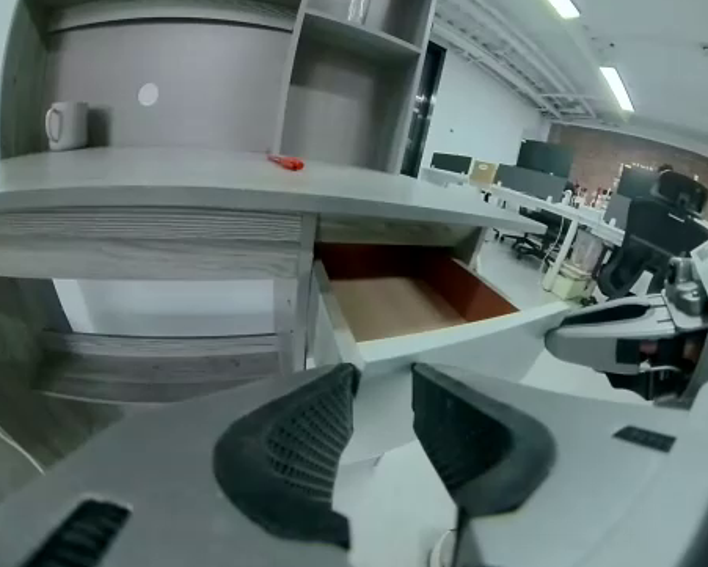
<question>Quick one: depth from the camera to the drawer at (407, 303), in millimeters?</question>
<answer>about 268 mm</answer>
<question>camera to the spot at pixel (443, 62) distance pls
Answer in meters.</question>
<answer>about 2.378 m</answer>
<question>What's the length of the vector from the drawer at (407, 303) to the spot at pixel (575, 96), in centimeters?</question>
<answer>about 490.4 cm</answer>
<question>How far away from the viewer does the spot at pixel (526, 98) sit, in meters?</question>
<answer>about 2.853 m</answer>
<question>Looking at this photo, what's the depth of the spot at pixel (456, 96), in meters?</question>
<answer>about 2.711 m</answer>
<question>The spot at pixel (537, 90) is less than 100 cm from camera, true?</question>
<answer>no</answer>
